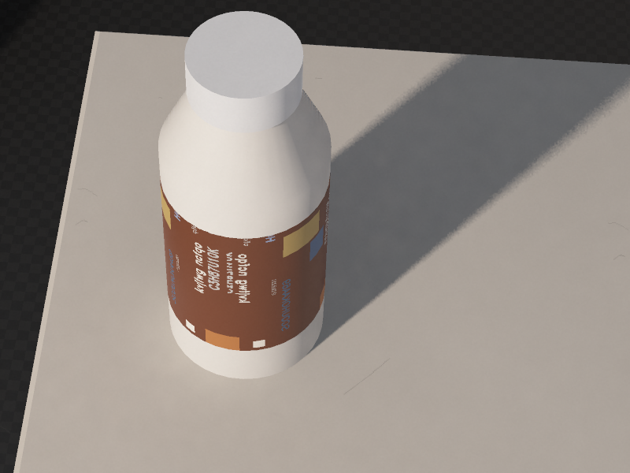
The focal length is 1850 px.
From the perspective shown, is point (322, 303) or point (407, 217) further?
point (407, 217)

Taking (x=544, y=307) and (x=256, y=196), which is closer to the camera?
(x=256, y=196)

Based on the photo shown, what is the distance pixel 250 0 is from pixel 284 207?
3.428 feet

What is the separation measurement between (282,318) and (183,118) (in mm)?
74

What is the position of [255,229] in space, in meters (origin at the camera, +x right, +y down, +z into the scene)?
(-0.016, -0.002, 0.486)

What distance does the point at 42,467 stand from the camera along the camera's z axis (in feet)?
1.72

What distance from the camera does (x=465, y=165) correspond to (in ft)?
1.95

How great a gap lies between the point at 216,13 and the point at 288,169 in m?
1.04

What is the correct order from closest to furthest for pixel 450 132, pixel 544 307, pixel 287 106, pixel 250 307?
pixel 287 106 → pixel 250 307 → pixel 544 307 → pixel 450 132

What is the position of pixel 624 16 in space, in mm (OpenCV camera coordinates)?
(253, -179, 1509)

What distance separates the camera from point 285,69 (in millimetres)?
463

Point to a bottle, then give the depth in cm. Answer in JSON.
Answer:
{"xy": [245, 200], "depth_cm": 47.8}

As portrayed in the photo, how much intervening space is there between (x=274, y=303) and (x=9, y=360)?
806mm

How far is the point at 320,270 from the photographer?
20.66 inches

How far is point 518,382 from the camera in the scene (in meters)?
0.55

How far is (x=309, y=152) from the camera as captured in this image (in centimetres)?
48.2

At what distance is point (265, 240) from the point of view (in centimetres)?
49.1

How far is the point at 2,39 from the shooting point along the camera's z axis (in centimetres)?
147.8
